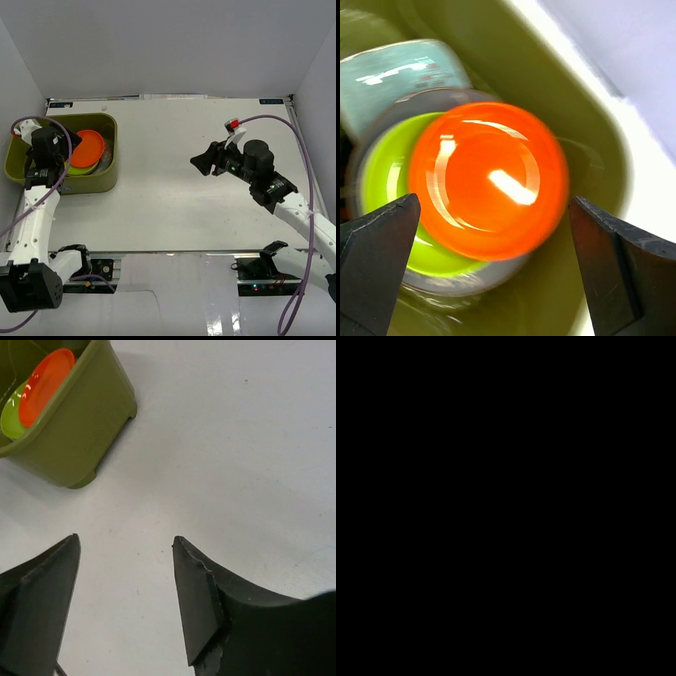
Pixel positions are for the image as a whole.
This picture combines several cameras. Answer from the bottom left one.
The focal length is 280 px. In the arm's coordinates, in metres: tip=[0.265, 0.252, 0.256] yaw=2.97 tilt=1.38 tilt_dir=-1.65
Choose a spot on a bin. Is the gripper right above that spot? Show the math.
Bin: pixel (53, 431)
Going straight down, the gripper lands at: (215, 603)
Error right in the image ~ -0.167 m
Error up in the image ~ 0.223 m
Image right, in the arm's axes = (cos(yaw), sin(yaw)) = (cos(2.97), sin(2.97)) = (-0.985, 0.171)
Image up, in the arm's axes = (-sin(yaw), cos(yaw)) = (-0.171, -0.985)
Move = error right * image right + error up * image up = -0.167 * (-0.985, 0.171) + 0.223 * (-0.171, -0.985) = (0.126, -0.248) m
Target = tip + move = (0.265, 0.252) + (0.126, -0.248) = (0.391, 0.004) m
Length of the move = sqrt(0.126**2 + (-0.248)**2) = 0.278 m
Lined up (within 0.02 m)? 0.278 >= 0.02, so no
